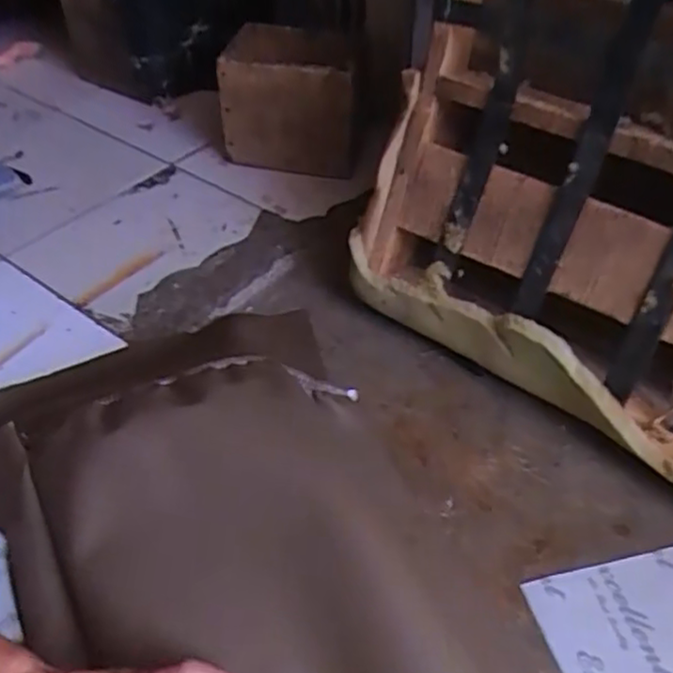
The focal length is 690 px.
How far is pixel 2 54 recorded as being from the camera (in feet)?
3.95

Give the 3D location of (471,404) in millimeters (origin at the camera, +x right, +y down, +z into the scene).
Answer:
(143, 72, 731)

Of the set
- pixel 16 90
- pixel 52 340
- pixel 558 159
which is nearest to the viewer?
pixel 558 159

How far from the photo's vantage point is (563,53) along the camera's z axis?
64.7cm

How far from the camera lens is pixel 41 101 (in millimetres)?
1146

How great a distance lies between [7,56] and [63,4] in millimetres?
176

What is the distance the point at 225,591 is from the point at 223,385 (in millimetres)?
170

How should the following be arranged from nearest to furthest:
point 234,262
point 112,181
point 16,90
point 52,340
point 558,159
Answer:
point 558,159, point 52,340, point 234,262, point 112,181, point 16,90

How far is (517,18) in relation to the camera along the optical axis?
0.65 m

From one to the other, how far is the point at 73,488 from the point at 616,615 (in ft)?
1.53

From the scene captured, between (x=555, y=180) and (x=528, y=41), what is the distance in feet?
0.46

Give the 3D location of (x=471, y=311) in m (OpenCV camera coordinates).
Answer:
(0.143, -0.026, 0.729)

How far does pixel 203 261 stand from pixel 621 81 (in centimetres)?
51.5

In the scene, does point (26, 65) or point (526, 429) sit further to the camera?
point (26, 65)

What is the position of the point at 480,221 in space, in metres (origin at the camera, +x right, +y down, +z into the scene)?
(0.156, -0.124, 0.744)

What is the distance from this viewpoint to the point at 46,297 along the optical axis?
2.717 feet

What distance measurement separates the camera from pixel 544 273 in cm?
69.7

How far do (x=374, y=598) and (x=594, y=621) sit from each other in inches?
8.40

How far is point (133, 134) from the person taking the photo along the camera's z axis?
107.4 cm

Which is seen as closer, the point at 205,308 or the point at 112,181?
the point at 205,308

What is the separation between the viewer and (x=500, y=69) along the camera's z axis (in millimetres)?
665

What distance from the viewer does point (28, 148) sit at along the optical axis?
1.06 m

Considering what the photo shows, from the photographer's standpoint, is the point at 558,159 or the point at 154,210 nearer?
the point at 558,159
